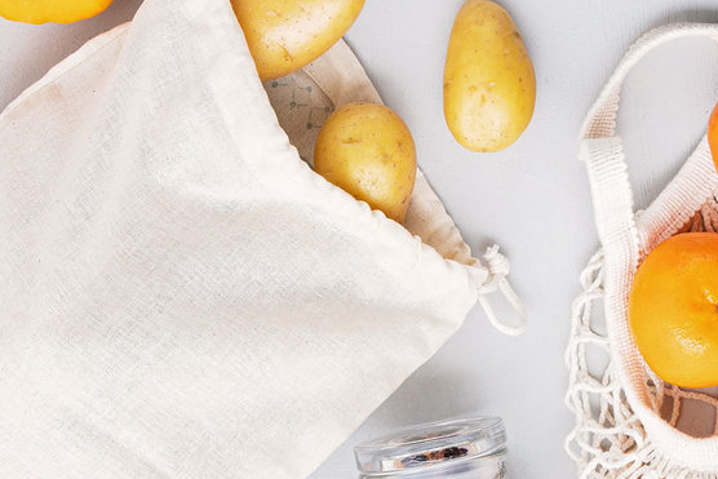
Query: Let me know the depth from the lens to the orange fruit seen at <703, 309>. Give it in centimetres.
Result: 62.5 cm
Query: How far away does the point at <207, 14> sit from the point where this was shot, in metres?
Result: 0.643 m
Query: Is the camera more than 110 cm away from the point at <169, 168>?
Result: no
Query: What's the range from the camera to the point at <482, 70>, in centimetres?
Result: 67.0 cm
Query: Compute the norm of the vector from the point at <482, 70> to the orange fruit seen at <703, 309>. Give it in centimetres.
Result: 15.9 cm
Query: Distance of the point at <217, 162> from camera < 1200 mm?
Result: yes
